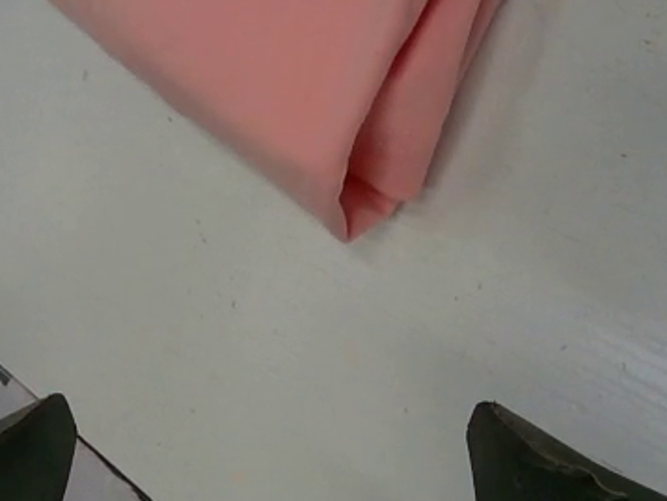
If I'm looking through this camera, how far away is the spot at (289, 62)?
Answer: Approximately 0.264 metres.
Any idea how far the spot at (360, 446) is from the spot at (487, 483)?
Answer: Somewhere around 0.161 metres.
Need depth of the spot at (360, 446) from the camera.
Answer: 0.292 metres.
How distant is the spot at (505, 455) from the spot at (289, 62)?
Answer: Around 0.178 metres, point to point.
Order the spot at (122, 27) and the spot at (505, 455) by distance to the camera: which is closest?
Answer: The spot at (505, 455), it seems.
